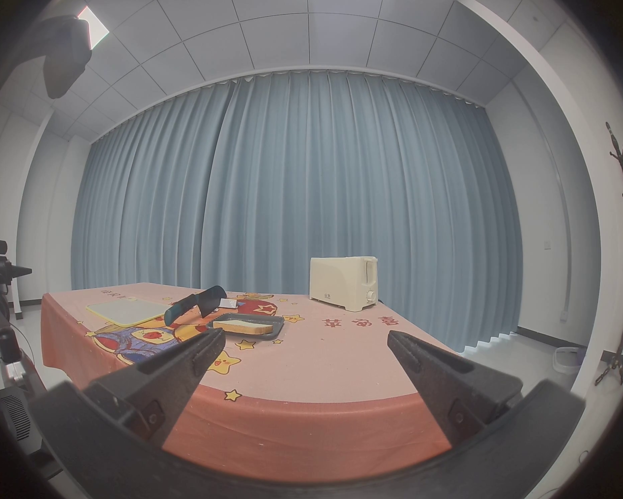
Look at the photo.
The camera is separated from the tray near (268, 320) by 38.9 cm.
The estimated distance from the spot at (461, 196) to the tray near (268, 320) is 174.6 cm.
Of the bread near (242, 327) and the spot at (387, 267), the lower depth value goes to the bread near (242, 327).
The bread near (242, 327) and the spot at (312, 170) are 121.2 cm apart.
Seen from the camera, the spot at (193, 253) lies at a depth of 118.8 cm.
